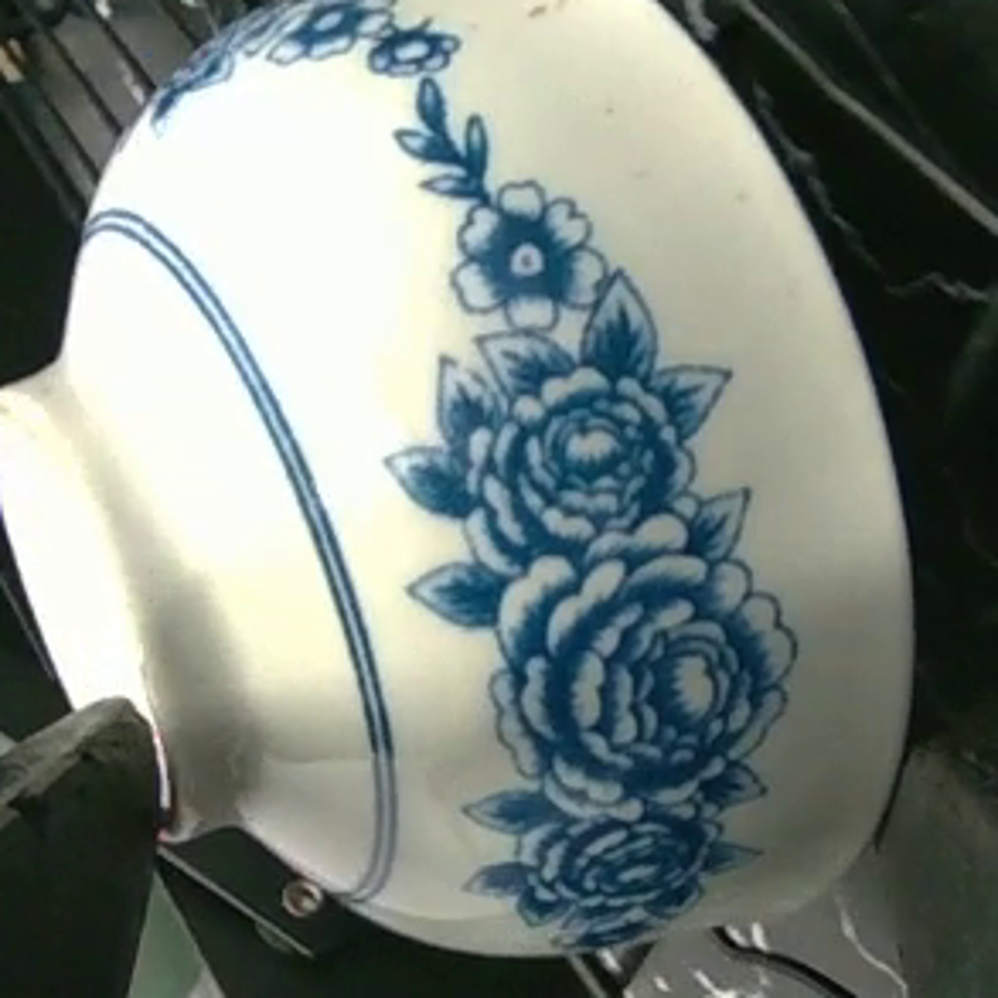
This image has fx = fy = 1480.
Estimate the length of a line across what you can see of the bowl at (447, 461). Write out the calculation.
Actual size ~ 9.3 cm
Opposite edges: (270, 9), (620, 943)
Size in pixels = sqrt((620 - 270)**2 + (943 - 9)**2) = 997 px
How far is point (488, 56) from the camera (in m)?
0.124
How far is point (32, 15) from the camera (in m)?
0.355
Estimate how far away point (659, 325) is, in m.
0.119
